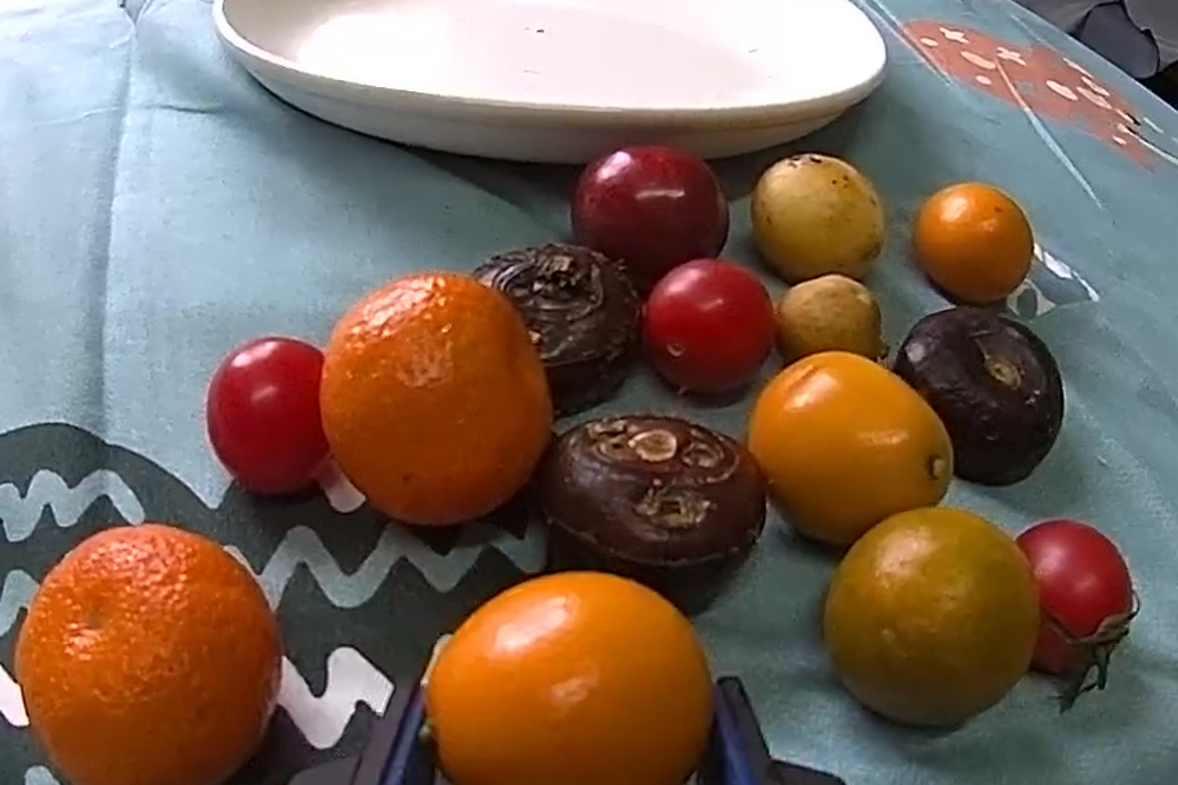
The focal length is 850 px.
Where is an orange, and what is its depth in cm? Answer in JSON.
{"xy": [568, 705], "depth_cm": 10.1}
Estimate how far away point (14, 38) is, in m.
0.291
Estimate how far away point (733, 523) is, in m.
0.147
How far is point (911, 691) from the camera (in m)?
0.129
